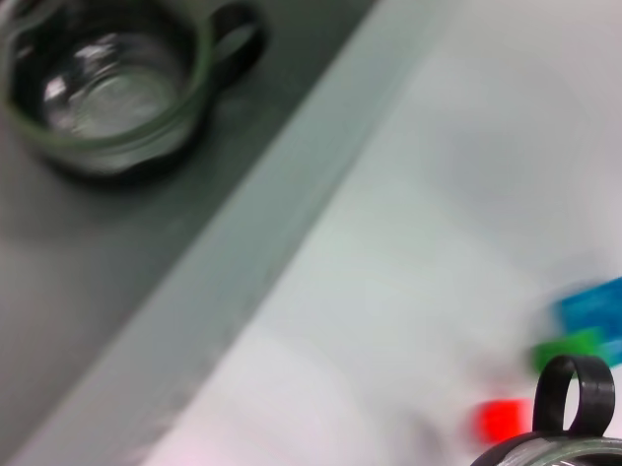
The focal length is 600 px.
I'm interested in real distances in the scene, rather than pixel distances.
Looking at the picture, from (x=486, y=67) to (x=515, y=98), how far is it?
0.019 m

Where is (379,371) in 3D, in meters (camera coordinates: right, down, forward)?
(0.027, 0.055, 0.239)

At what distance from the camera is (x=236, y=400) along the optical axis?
0.755 feet

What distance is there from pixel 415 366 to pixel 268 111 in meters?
0.125

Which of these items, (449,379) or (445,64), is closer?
(449,379)

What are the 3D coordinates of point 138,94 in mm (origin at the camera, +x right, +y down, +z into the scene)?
(-72, -58, 253)

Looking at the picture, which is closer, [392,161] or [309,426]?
[309,426]

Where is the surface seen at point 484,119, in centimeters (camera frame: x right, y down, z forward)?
(7.8, -5.1, 27.4)

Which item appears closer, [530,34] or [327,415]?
[327,415]

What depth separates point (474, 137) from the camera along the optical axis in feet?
0.891

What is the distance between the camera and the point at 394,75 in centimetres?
27.6

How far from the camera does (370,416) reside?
0.234 meters

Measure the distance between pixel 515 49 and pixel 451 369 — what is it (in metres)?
0.152

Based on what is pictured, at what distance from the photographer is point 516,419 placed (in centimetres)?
22.9

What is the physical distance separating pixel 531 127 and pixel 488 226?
0.173 ft

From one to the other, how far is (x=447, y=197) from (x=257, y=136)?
86 millimetres

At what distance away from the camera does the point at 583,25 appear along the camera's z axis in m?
0.293

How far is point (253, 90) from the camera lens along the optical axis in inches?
10.42

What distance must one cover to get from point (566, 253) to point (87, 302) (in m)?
0.199

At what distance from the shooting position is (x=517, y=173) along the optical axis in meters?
0.269

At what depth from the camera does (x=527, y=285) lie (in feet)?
0.840
